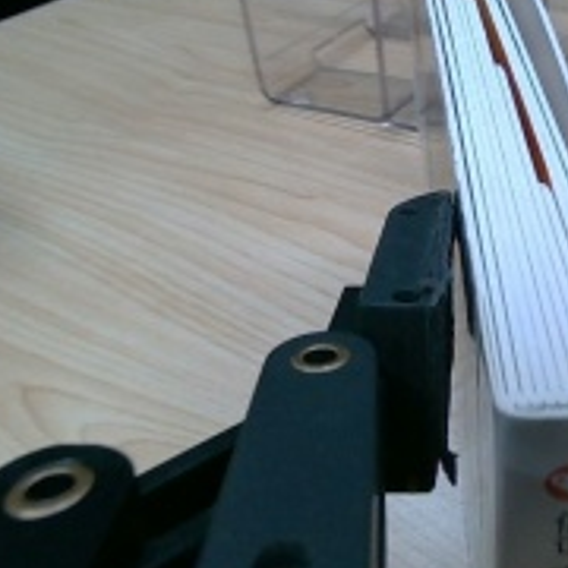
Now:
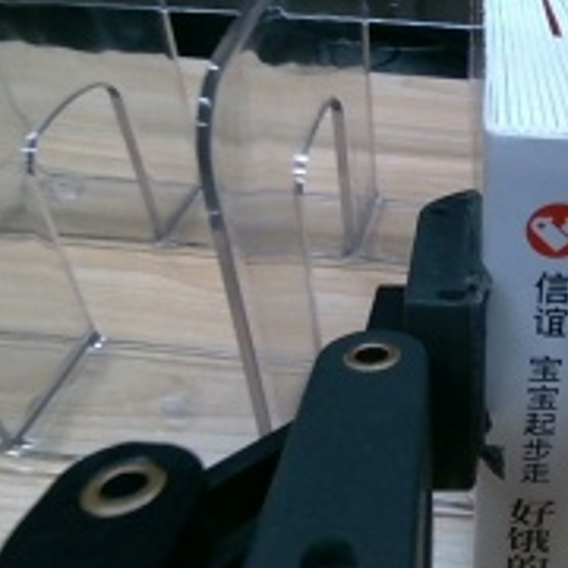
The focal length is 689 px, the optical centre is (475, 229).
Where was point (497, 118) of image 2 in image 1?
moved
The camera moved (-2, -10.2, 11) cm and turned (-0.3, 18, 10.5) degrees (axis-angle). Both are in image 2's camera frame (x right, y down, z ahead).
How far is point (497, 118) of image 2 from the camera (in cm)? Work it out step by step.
Match in image 1: it moved, so can't triangulate
Depth by eye ≈ 7.4 cm
